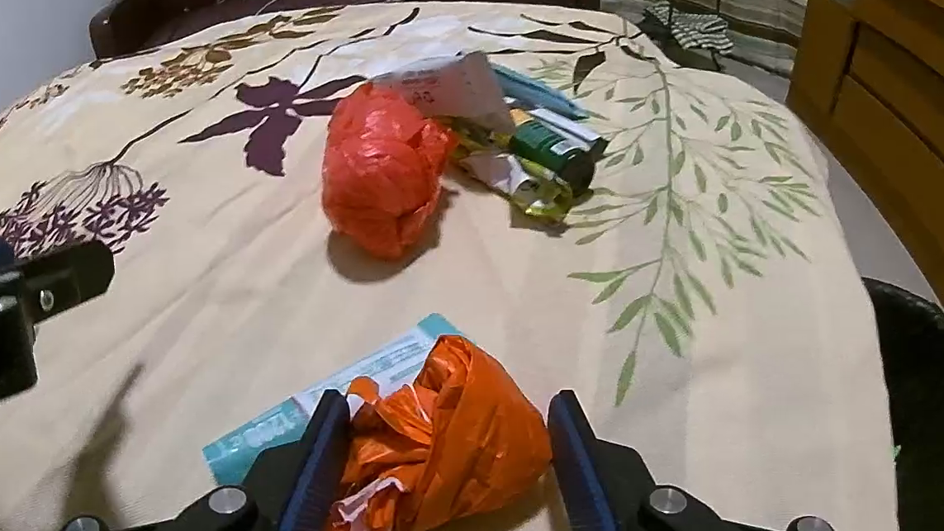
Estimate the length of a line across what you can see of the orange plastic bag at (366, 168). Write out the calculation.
Actual span: about 4.5 cm
Endpoints: (324, 157), (439, 187)
Span in pixels = sqrt((439 - 324)^2 + (187 - 157)^2) = 119 px
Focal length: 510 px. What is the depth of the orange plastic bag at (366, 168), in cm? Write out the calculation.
Distance from the camera = focal length * actual span / span in pixels = 510 * 4.5 / 119 = 19.3 cm
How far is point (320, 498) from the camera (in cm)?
8.8
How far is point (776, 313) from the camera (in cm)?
15.9
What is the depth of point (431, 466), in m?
0.103
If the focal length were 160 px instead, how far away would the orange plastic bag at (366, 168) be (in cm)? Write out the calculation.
Distance from the camera = focal length * actual span / span in pixels = 160 * 4.5 / 119 = 6.1 cm
